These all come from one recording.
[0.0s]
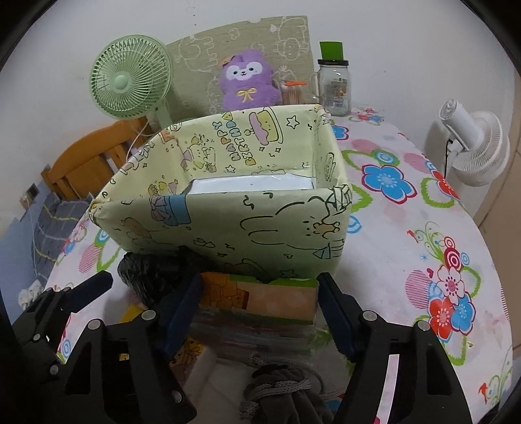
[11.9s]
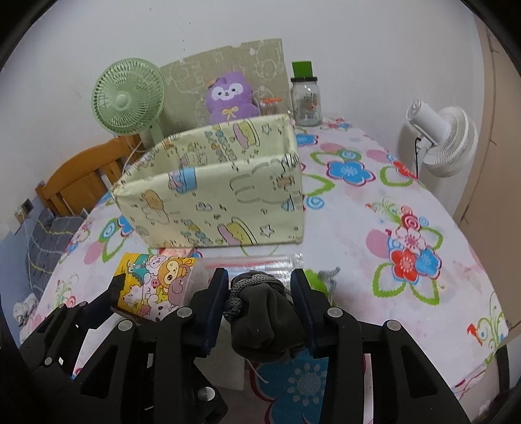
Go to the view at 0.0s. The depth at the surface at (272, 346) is 0.11 metres.
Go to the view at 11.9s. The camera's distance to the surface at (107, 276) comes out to 0.21 metres.
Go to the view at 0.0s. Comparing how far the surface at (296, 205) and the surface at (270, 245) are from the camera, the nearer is the surface at (296, 205).
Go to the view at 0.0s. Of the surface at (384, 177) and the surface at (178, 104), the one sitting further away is the surface at (178, 104).
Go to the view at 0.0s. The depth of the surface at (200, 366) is 0.09 metres.
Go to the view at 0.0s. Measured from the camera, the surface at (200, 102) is 0.52 metres away.
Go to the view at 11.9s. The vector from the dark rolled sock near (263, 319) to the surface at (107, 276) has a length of 0.25 metres.
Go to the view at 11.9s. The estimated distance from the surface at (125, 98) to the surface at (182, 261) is 0.46 metres.
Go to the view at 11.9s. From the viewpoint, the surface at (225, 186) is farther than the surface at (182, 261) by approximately 0.04 metres.
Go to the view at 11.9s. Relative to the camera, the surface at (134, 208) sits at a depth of 0.18 metres.
